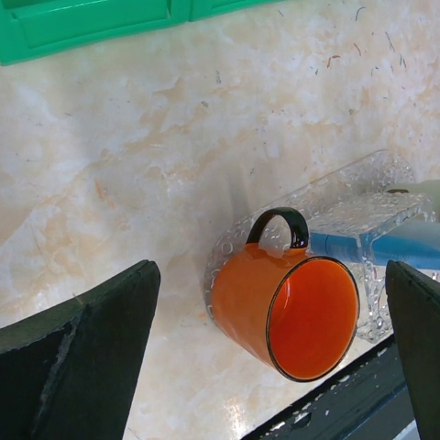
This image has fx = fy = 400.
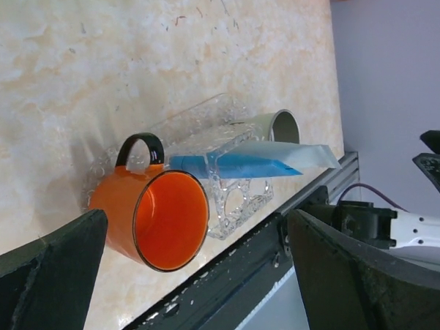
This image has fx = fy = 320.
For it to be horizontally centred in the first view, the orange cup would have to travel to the left.
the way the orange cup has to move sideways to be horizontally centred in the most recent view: right.
